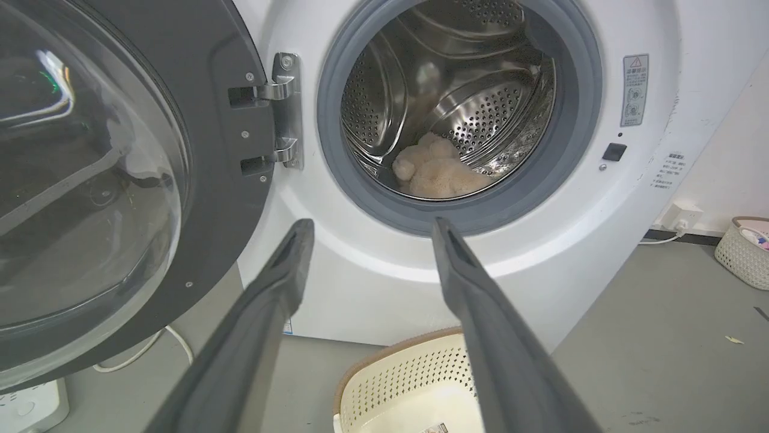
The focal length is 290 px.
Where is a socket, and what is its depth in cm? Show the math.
Pixel: (685, 212)
Endpoints: (672, 230), (690, 204)
Span in the image = sqrt((690 - 672)^2 + (230 - 204)^2) = 32 px
Actual span ≈ 10.6 cm
Depth = focal length * actual span / span in the image = 290 * 10.6 / 32 = 96.1 cm
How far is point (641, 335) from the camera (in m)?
0.709
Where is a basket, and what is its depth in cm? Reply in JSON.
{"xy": [407, 390], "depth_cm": 53.8}
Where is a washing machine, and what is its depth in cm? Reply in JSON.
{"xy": [212, 121], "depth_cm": 27.9}
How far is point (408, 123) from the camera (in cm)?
74.4
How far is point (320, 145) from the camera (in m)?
0.390
